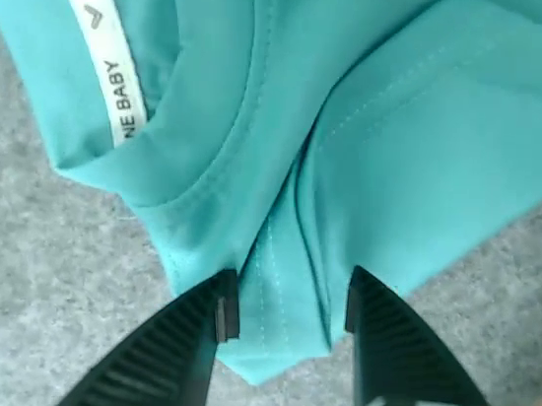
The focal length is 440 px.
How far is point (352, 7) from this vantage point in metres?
0.11

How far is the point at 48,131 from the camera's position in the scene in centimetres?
11.9

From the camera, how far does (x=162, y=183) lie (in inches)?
4.91

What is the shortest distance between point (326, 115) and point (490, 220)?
2.36 inches

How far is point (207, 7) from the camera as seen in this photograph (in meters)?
0.11

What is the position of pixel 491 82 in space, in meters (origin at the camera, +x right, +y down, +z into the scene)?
(0.059, -0.032, 0.121)

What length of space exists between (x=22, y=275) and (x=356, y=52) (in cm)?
11.9

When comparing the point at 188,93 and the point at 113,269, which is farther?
the point at 113,269

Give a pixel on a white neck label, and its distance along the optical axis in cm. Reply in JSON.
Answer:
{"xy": [111, 69], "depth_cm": 11.4}

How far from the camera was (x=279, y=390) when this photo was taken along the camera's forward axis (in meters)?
0.16

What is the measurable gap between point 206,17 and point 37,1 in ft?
0.13

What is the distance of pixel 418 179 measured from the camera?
0.426ft

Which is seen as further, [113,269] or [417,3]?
[113,269]

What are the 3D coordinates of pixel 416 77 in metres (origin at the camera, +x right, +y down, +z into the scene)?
(0.038, -0.033, 0.119)

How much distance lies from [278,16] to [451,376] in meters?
0.09

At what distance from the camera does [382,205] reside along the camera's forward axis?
0.13m

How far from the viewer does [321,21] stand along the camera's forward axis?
0.366 feet

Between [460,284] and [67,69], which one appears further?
[460,284]
